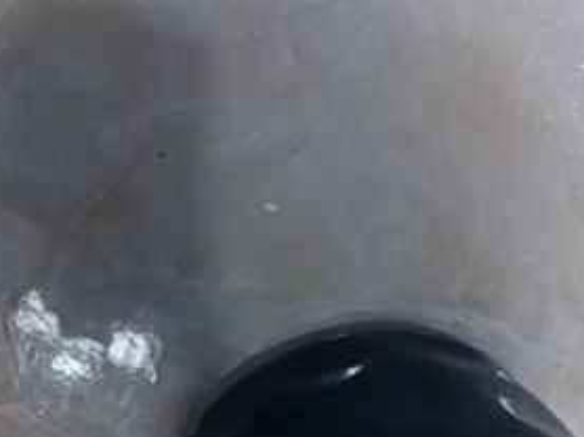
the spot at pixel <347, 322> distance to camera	14.2 cm
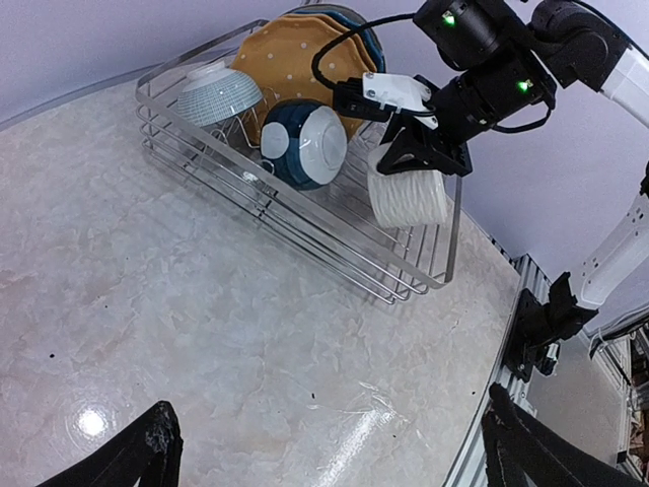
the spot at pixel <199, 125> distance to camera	36.6 cm
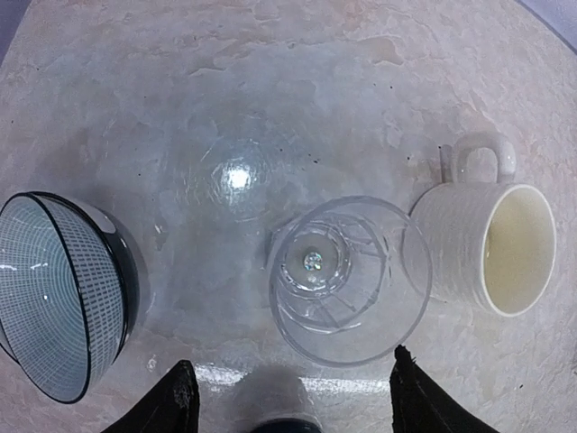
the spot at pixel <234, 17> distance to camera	21.5 cm
